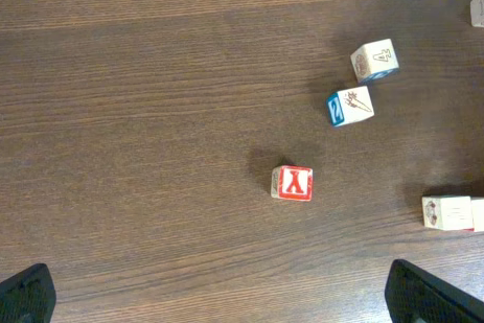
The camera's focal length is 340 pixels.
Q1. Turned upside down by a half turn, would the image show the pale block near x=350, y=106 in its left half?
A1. Yes

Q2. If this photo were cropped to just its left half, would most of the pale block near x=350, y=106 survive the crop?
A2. No

